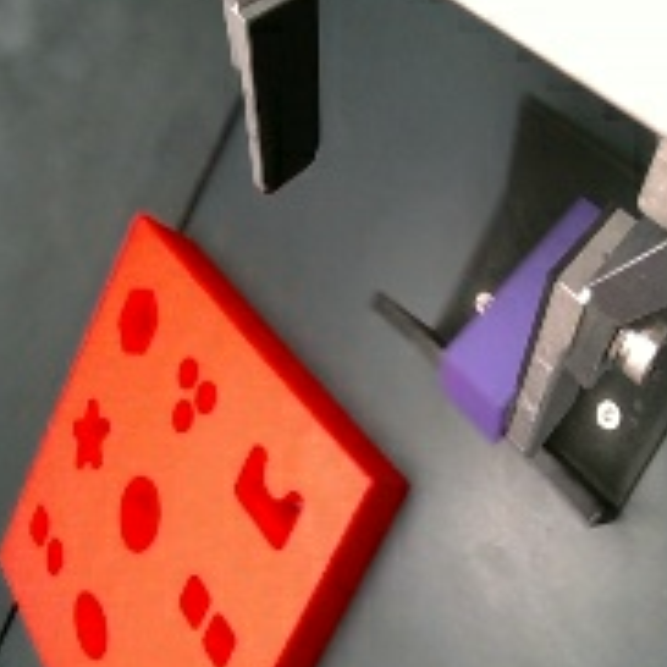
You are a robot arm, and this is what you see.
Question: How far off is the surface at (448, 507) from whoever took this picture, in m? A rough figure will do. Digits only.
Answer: 0.31

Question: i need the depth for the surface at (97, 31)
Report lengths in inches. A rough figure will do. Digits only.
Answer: 16

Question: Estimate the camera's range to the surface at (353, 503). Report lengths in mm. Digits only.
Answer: 285

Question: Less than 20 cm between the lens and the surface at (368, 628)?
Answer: No

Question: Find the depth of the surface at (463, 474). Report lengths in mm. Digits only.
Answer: 307

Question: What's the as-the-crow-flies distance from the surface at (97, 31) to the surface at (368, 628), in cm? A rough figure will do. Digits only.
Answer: 34

